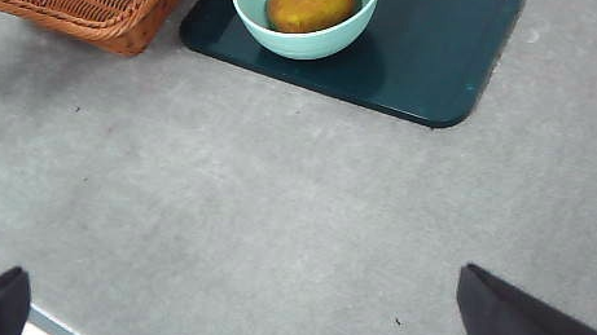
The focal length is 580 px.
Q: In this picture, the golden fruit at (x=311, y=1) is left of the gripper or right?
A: right
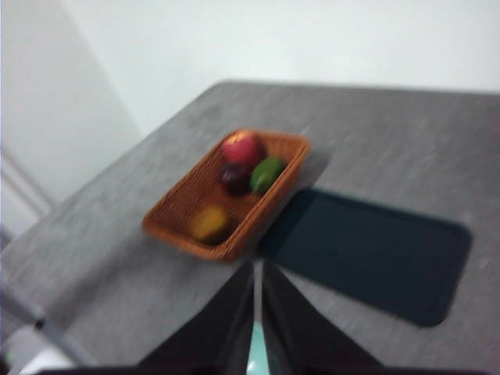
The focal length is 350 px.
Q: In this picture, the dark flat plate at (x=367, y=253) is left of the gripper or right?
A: right
